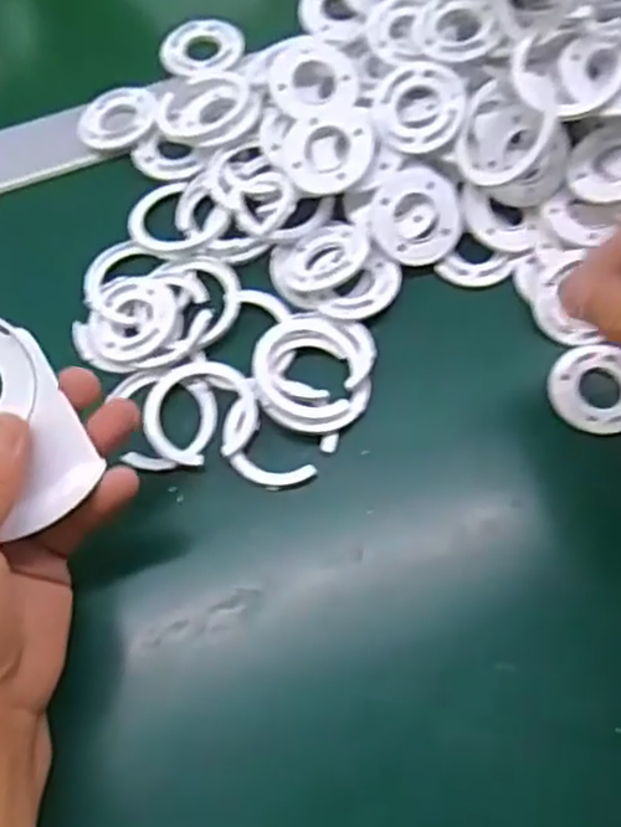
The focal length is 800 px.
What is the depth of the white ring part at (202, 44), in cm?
44.4
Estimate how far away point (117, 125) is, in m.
0.42
